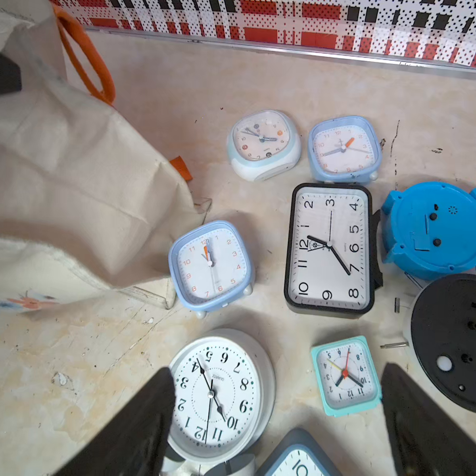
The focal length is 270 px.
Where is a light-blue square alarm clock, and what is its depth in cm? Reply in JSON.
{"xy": [210, 261], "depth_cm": 31.7}
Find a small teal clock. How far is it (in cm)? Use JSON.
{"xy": [342, 361], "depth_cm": 28.1}
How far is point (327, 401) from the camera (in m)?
0.27
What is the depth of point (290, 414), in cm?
28.8
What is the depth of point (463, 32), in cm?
43.4
